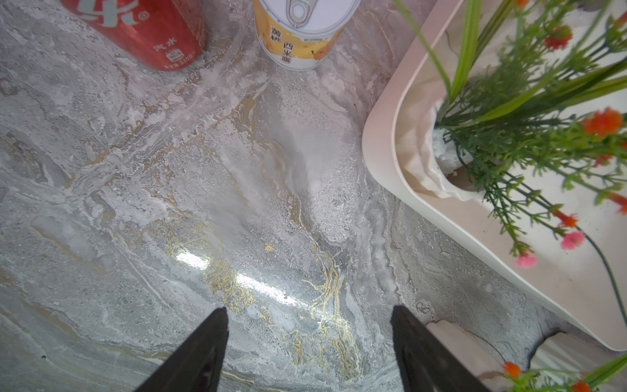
Tell me how to nudge the arm so it's aiming right at the red can @ (157, 29).

3.5 inches to the left, 4.3 inches up

hey which is nearer the gripper tips, the potted gypsophila @ (506, 125) or the white pot @ (567, 282)?

The potted gypsophila

How far should I advance the hand so its fingertips are level with the red can @ (157, 29)?

~3.6 inches

